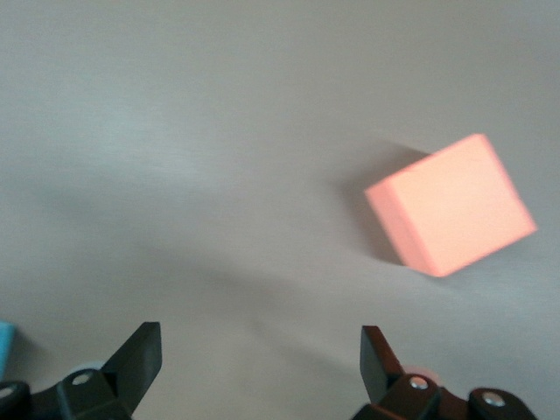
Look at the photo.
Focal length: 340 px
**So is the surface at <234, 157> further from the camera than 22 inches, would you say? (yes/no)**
No.

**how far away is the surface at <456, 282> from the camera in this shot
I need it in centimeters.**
24.1 centimeters.

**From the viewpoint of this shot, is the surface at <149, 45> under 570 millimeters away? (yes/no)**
Yes.

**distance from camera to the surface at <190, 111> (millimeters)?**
260 millimeters.

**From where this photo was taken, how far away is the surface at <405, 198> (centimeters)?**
18.5 centimeters.

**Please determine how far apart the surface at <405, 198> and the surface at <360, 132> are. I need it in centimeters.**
8.5 centimeters.

